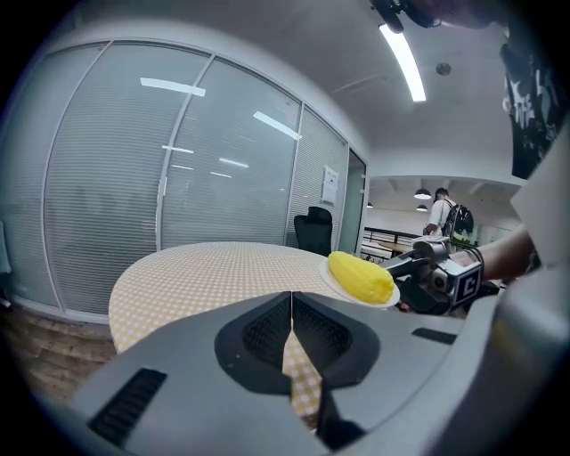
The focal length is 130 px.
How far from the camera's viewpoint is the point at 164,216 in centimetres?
71.3

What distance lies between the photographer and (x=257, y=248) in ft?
2.745

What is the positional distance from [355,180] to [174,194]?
295.8 cm

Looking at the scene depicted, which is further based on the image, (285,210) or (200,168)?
(285,210)

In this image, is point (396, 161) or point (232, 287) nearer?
point (232, 287)

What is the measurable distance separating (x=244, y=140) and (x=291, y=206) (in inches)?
29.72

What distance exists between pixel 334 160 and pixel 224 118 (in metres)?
1.477

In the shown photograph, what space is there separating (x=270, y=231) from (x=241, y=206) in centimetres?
35.8

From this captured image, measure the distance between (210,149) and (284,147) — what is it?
693 millimetres

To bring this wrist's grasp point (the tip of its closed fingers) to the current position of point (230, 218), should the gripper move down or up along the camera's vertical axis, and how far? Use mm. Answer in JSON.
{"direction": "up", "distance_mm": 123}

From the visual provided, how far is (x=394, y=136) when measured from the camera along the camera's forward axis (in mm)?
2095

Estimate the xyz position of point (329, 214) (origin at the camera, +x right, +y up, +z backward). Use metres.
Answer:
(0.461, 0.141, -1.373)

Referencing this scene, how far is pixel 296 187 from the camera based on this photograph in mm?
1370

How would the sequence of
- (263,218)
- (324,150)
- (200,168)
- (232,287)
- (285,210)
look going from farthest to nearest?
(324,150), (285,210), (263,218), (200,168), (232,287)

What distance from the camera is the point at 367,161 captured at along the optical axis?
2.442m

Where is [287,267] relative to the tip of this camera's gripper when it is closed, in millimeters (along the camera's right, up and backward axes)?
(1, -127, -480)

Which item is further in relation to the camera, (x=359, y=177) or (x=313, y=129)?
(x=359, y=177)

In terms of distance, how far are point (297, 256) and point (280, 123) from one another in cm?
125.8

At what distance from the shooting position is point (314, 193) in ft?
5.137

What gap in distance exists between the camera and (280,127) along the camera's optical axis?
1.139 meters

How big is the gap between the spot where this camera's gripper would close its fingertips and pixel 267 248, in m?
0.782

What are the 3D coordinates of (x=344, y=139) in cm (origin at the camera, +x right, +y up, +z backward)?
(93.3, 139.9, -180.8)

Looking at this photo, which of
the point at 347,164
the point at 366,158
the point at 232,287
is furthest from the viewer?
the point at 366,158

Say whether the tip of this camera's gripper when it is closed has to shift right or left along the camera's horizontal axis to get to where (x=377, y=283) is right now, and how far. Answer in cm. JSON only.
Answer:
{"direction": "right", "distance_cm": 10.0}

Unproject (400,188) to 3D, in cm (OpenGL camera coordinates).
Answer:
(333.0, 113.9, -312.0)

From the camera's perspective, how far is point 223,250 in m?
0.699

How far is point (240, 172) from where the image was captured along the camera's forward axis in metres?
1.001
